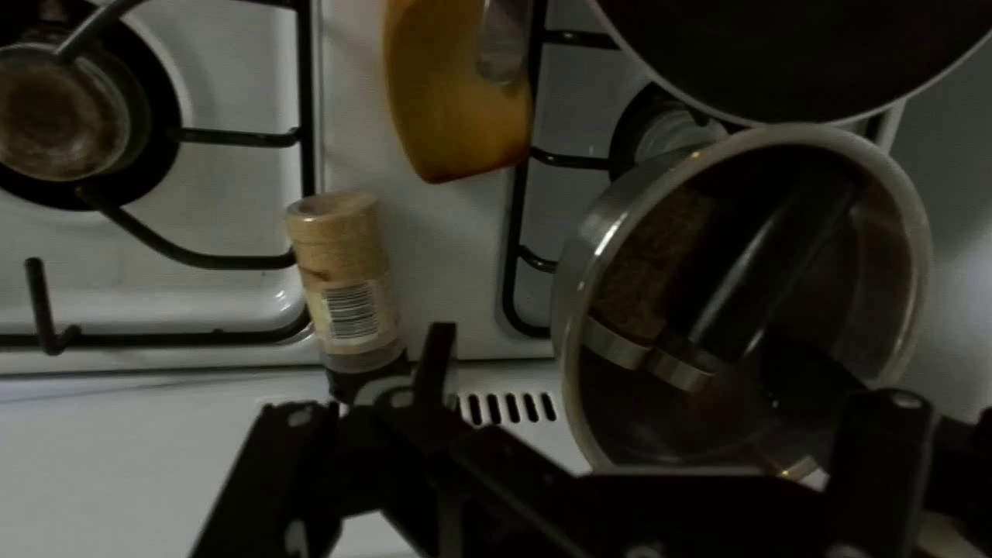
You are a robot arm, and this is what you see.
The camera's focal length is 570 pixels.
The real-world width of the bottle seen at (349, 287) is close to 0.04 m.
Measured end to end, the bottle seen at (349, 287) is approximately 0.09 m.
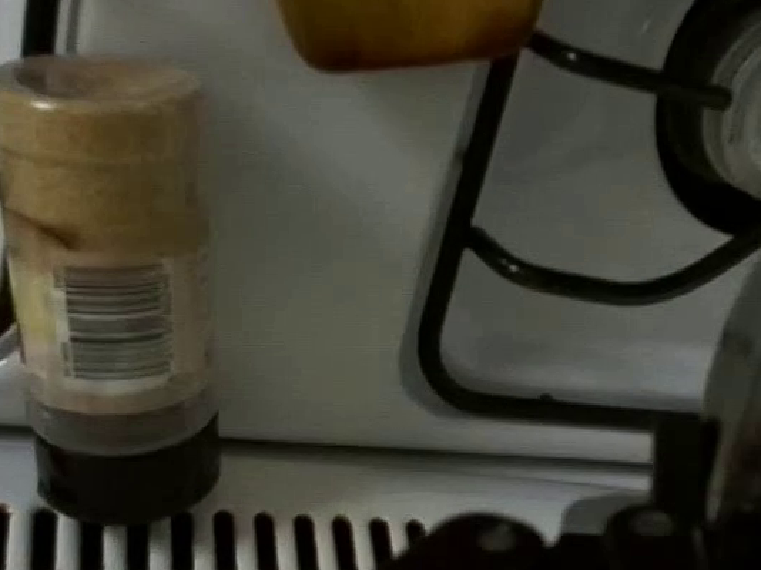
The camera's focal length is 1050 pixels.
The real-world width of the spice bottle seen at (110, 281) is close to 0.04 m.
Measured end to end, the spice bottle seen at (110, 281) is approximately 0.11 m.
